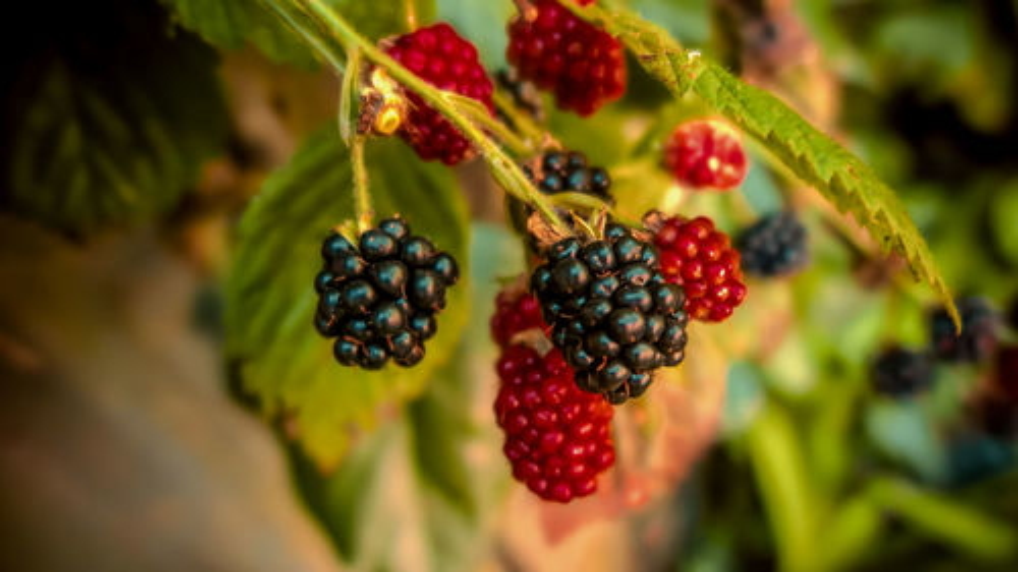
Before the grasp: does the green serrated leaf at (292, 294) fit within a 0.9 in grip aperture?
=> No.
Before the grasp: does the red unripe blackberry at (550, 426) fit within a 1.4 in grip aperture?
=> Yes.
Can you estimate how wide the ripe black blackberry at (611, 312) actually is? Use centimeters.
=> 1.8
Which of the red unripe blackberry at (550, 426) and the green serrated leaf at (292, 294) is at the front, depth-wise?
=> red unripe blackberry
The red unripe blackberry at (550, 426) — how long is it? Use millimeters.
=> 21
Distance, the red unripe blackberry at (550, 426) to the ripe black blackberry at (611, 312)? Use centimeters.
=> 2.3
